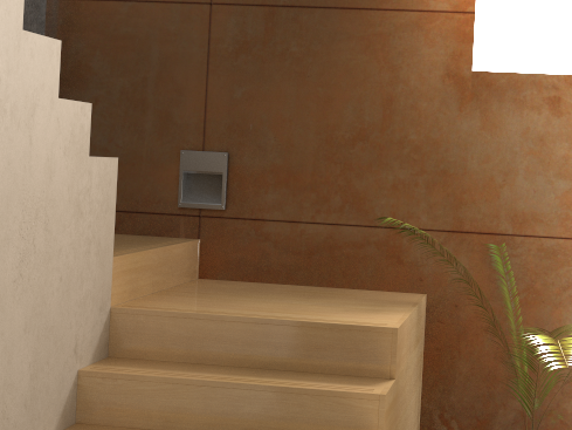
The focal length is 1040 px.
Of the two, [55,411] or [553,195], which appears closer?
[55,411]

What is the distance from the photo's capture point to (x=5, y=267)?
3.09m

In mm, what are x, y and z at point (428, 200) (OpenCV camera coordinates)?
(633, -62, 4573)

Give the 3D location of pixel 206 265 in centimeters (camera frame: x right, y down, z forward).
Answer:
(-36, 23, 483)

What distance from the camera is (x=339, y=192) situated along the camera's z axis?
467 cm

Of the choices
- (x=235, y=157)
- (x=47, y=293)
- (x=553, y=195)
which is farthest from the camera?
(x=235, y=157)

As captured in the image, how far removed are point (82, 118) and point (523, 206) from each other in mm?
1980

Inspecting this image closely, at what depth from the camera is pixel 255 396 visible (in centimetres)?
349

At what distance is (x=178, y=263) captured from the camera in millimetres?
4551

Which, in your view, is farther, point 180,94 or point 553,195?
point 180,94

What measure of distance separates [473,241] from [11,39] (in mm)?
2286

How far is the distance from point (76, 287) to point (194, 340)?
0.48 meters

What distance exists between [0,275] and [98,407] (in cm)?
75

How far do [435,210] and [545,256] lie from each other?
1.72 feet

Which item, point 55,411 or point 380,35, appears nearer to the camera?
point 55,411

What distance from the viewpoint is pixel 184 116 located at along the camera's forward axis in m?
4.82

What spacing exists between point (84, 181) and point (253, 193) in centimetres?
130

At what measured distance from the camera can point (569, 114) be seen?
442 cm

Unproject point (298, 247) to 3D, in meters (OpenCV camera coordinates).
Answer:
(0.06, 0.15, 4.72)

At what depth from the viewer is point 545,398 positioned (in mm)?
4492

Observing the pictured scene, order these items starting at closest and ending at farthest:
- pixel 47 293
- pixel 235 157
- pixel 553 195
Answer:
pixel 47 293
pixel 553 195
pixel 235 157

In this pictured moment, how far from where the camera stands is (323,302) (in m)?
4.19

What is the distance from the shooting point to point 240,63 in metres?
4.75
